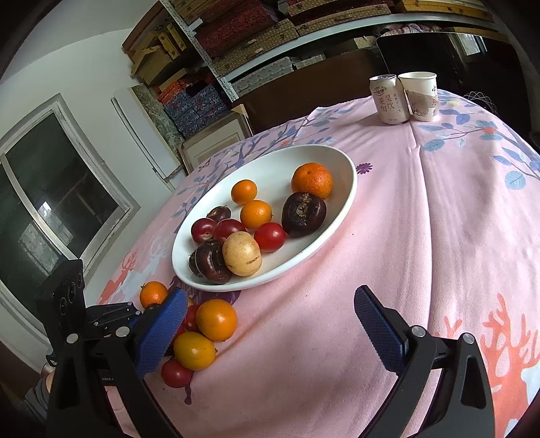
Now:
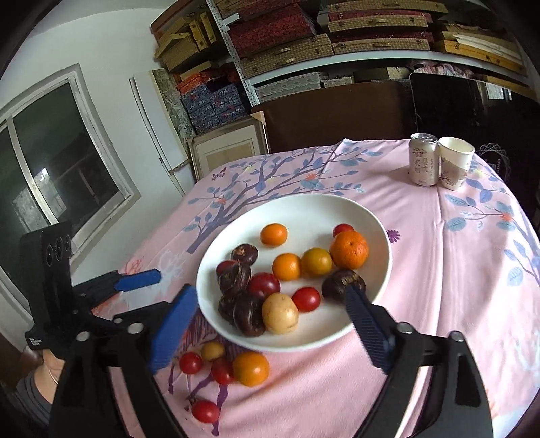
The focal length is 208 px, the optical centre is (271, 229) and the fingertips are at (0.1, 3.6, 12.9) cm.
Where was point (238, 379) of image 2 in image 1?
[202, 332]
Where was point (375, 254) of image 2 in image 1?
[341, 181]
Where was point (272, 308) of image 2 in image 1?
[228, 244]
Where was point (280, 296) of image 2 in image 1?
[238, 233]
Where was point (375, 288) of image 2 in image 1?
[338, 208]
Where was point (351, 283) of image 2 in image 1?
[306, 204]
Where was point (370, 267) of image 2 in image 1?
[337, 195]
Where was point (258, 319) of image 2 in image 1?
[220, 261]
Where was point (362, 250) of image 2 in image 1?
[324, 178]
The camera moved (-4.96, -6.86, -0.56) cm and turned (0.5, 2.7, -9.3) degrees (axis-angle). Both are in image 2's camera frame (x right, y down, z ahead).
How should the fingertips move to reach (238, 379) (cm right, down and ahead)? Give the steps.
Match in image 1: (202, 332)
Lens distortion: significant, but it mostly cancels in the depth
With the camera's turn undone = (202, 332) rotated by (-0.5, -2.7, 9.3) degrees = (174, 323)
Parallax in x = 174 - 238 = -64 px
Pixels from centre = 174 - 271 = -97 px
Depth = (focal length · move right - pixels from centre · move ahead) / parallax = (208 · (-4.96) - (-97) · (-0.56)) / (-64) = (-1031.68 - 54.32) / (-64) = -1086 / (-64) = 17.0 cm
Right of the camera ≈ -3.4 cm
Down from the camera ≈ 15.3 cm
From the fingertips = (right, down, depth) - fingertips = (-3.4, 15.3, 17.0) - (0.1, 3.6, 12.9) = (-3.5, 11.7, 4.1) cm
Would closing now pinch that exact spot? no
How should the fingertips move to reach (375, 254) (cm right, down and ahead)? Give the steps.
Match in image 1: (341, 181)
Lens distortion: too large to triangulate
Depth ≈ 22.5 cm
Right of the camera ≈ 12.3 cm
Down from the camera ≈ 3.0 cm
From the fingertips = (right, down, depth) - fingertips = (12.3, 3.0, 22.5) - (0.1, 3.6, 12.9) = (12.2, -0.6, 9.6) cm
Would closing now pinch that exact spot? no
